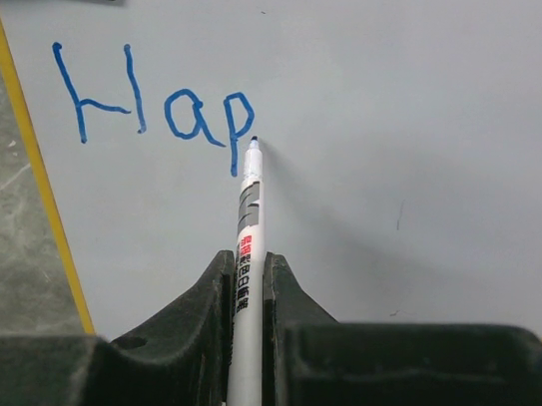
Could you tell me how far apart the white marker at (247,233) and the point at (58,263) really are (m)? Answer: 0.264
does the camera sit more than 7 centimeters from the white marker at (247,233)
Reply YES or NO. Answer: YES
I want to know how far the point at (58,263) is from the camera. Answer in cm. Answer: 35.2
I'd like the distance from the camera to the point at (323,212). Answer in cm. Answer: 24.4
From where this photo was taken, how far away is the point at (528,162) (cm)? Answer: 23.1
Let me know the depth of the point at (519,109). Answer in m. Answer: 0.212
